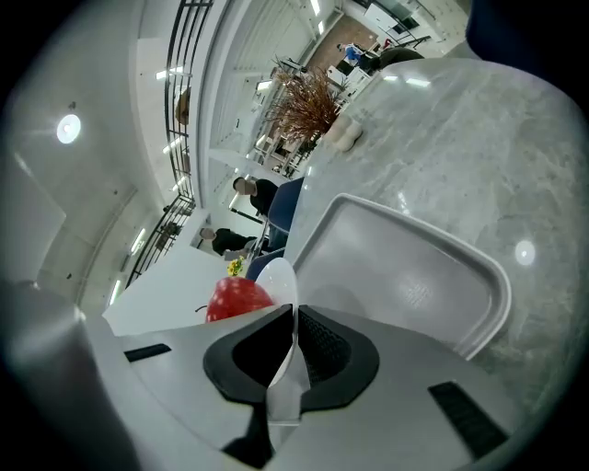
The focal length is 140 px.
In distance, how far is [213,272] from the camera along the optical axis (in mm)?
2560

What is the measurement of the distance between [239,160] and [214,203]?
9.246 feet

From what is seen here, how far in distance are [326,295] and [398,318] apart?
4.39 inches

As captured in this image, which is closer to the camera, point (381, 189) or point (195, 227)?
point (381, 189)

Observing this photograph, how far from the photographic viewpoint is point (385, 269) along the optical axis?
131 millimetres

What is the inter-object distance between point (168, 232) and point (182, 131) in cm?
301.5

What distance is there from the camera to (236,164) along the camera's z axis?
2581 millimetres

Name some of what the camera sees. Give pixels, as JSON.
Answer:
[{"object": "plate", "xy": [282, 277]}, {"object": "apple", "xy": [234, 300]}]

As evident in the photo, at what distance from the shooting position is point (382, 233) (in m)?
0.148

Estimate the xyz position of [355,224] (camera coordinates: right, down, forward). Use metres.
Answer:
(0.089, -0.021, 0.196)

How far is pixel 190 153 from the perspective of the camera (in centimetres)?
229.8

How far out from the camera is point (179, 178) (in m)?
3.449

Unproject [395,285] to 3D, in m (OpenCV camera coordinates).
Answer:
(0.096, 0.045, 0.114)

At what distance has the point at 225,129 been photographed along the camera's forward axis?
9.315 ft

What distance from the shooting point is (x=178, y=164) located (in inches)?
116.59

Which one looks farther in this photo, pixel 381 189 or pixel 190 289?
pixel 190 289

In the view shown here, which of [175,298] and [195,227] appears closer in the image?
[175,298]

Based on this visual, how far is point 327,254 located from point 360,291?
0.308ft
